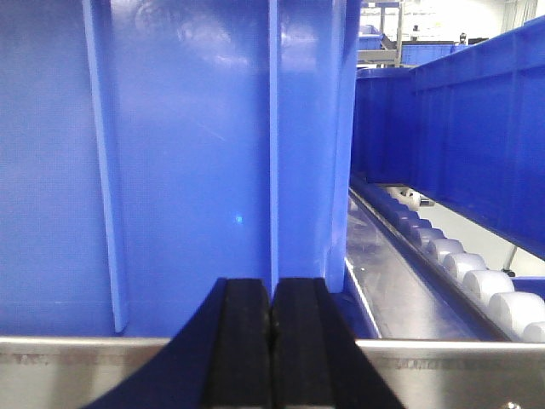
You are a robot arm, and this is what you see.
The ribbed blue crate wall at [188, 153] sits 0.181 metres from the camera.
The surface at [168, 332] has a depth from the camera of 0.216 metres.
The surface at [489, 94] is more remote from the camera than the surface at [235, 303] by 0.285 metres.
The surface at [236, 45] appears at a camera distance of 0.170 metres.
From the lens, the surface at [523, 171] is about 0.336 metres away.
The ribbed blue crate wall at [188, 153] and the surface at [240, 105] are 0.031 metres apart.
